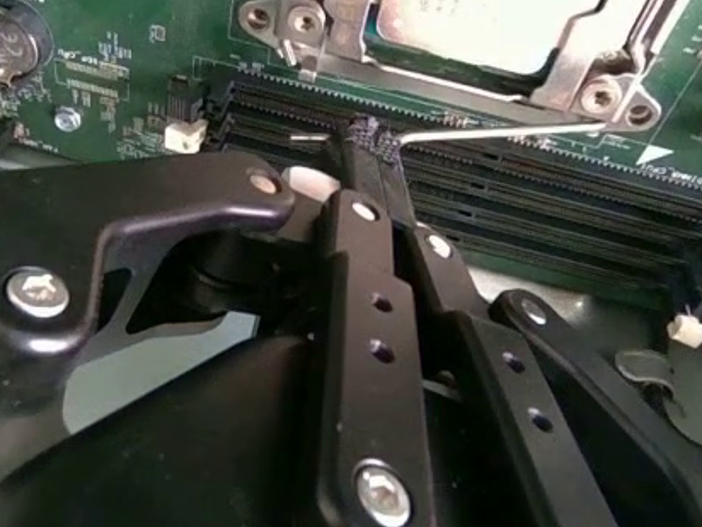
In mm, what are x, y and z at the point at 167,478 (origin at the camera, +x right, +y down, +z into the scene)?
(-17, 20, 64)

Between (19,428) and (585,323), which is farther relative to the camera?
(585,323)

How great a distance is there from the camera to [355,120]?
15.9 cm

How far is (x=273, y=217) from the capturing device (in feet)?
0.357

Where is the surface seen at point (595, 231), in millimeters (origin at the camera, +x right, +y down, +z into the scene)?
(67, -9, 188)

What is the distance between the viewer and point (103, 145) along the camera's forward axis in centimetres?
19.5

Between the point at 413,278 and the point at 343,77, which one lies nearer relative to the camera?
the point at 413,278

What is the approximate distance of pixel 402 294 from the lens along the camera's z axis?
10.1cm

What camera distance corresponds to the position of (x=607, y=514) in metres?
0.078

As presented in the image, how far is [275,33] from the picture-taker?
15.5 centimetres

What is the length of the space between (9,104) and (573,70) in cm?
15.5

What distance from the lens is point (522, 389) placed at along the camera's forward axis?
9.2 centimetres

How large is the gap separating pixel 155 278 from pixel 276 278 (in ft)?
0.066

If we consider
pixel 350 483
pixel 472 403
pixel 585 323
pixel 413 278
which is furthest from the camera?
pixel 585 323

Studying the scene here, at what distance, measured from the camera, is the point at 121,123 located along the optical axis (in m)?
0.188

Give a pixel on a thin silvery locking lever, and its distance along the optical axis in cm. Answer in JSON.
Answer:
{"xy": [513, 132], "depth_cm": 16.8}

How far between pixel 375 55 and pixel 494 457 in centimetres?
10.4

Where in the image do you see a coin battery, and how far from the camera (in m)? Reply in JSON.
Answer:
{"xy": [2, 36], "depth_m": 0.165}
